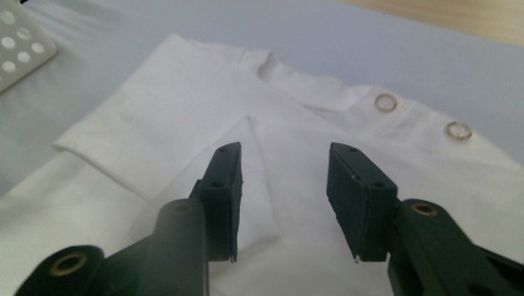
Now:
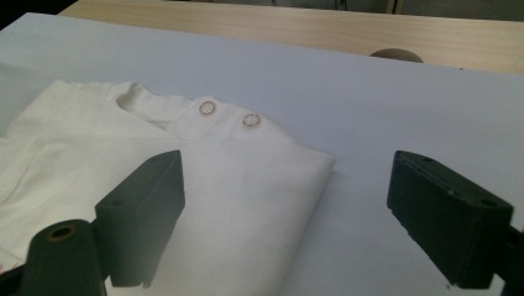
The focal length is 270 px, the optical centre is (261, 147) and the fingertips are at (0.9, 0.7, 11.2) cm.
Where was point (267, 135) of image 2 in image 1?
[486, 155]
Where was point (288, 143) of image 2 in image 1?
[517, 169]
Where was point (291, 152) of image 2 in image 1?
[520, 179]
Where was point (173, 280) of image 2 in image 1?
out of view
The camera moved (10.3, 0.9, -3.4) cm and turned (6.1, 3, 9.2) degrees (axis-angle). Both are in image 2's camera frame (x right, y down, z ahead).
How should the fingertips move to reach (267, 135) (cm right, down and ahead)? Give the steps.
In image 1: (486, 155)
Lens distortion: small
With the camera's turn undone = (486, 155) rotated by (-6.1, -3, -9.2) degrees = (464, 149)
Parallax in x = 464 − 267 = 197 px
Pixels from centre = 464 − 261 = 203 px
Depth = (focal length × move right − pixels from centre × move ahead) / parallax = (270 × 10.3 − 203 × (-3.4)) / 197 = (2781 − (-690.2)) / 197 = 3471.2 / 197 = 17.6 cm
Right of the camera = (x − centre x) × depth / focal length = (267 − 261) × 17.6 / 270 = 0.4 cm
Down from the camera = (y − centre y) × depth / focal length = (135 − 147) × 17.6 / 270 = -0.8 cm
Offset = (right, down, depth) − fingertips = (0.4, -0.8, 17.6) − (0.9, 0.7, 11.2) = (-0.5, -1.5, 6.4) cm
Between the fingers? no
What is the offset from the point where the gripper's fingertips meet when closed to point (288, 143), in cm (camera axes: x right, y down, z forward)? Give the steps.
In image 1: (517, 169)
Lens distortion: small
With the camera's turn undone = (517, 169) rotated by (-6.1, -3, -9.2) degrees = (495, 158)
Parallax in x = 495 − 288 = 207 px
Pixels from centre = 495 − 261 = 234 px
Depth = (focal length × move right − pixels from centre × move ahead) / parallax = (270 × 10.3 − 234 × (-3.4)) / 207 = (2781 − (-795.6)) / 207 = 3576.6 / 207 = 17.3 cm
Right of the camera = (x − centre x) × depth / focal length = (288 − 261) × 17.3 / 270 = 1.7 cm
Down from the camera = (y − centre y) × depth / focal length = (143 − 147) × 17.3 / 270 = -0.3 cm
Offset = (right, down, depth) − fingertips = (1.7, -0.3, 17.3) − (0.9, 0.7, 11.2) = (0.8, -1.0, 6.1) cm
Between the fingers? no
